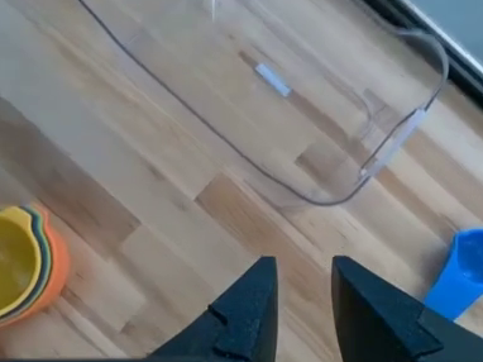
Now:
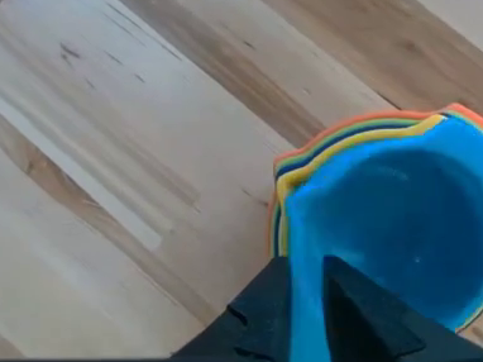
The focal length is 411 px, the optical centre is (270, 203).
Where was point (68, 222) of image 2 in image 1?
out of view
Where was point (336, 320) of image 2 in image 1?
on the gripper
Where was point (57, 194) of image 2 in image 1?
out of view
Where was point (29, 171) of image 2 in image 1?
out of view
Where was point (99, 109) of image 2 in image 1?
out of view
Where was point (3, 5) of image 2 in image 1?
out of view
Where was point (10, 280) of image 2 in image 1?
out of view
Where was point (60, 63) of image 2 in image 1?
out of view
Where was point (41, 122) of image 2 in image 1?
out of view
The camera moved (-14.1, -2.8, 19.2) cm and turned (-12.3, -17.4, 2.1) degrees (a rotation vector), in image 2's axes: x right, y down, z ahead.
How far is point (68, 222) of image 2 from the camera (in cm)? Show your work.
In image 1: out of view, so can't triangulate
Estimated depth ≈ 21.8 cm
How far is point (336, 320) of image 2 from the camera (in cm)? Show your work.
In image 1: it moves with the camera, so can't triangulate
Estimated depth ≈ 8.8 cm
